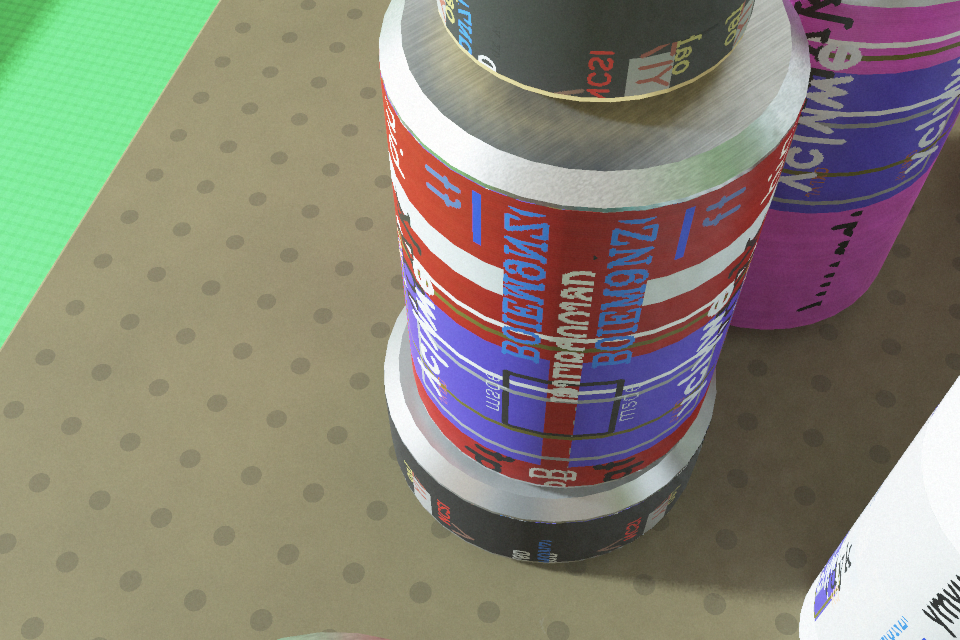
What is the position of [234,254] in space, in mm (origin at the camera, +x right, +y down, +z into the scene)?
(-76, -20, 341)

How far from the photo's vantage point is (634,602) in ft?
0.917

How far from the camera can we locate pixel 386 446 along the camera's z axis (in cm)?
30.4

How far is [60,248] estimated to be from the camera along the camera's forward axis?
1208 millimetres

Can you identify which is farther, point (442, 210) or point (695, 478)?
point (695, 478)

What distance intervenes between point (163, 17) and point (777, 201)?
1.289m

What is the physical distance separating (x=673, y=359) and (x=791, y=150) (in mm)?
71

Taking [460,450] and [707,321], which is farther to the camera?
[460,450]

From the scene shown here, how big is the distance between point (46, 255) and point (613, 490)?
107.7cm

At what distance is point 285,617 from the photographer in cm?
27.8

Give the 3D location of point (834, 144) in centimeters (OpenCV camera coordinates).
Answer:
(8.1, -4.0, 25.2)

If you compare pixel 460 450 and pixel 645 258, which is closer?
pixel 645 258

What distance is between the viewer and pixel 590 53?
162mm

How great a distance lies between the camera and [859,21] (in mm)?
223

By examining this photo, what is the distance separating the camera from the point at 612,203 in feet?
0.555

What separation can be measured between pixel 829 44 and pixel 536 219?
0.094m

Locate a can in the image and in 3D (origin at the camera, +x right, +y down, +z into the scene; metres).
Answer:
(577, 243), at (0.016, -0.012, 0.177)

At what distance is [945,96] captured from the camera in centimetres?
24.9
